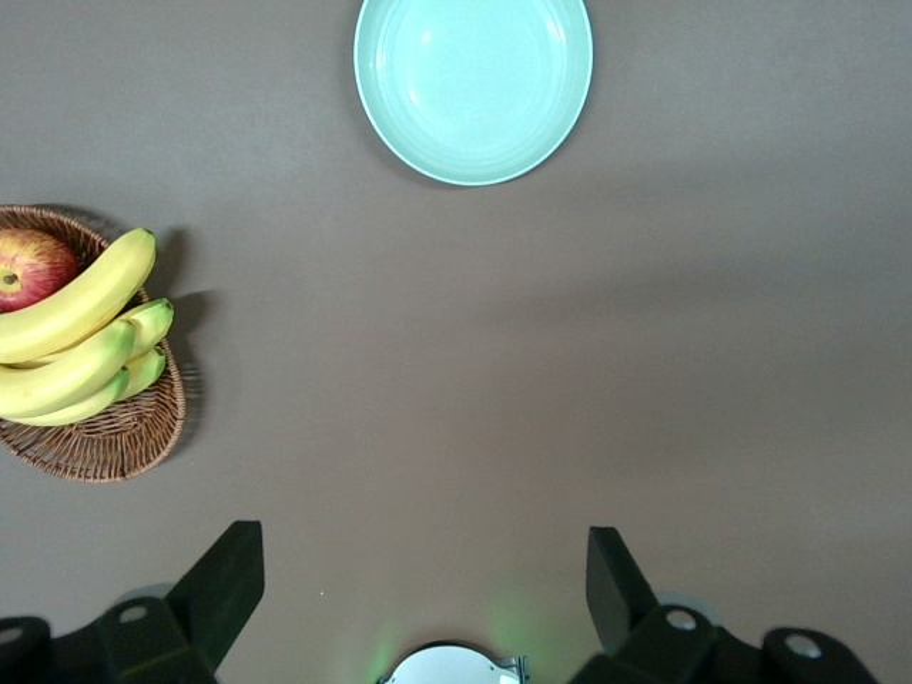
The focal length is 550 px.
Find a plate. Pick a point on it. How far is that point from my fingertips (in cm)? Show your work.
Where the fingertips would meet: at (425, 556), depth ~ 16.4 cm
Plate: at (473, 86), depth ~ 48.3 cm
Forward = object depth - fingertip depth = 48.3 - 16.4 = 31.9 cm
Right of the fingertips ~ 2.2 cm
Down from the fingertips ~ -29.2 cm
Distance = sqrt(forward**2 + right**2 + down**2) = sqrt(31.9**2 + 2.2**2 + (-29.2)**2) = 43.3 cm
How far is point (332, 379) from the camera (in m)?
0.573
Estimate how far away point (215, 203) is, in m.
0.511
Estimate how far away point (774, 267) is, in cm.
55.0
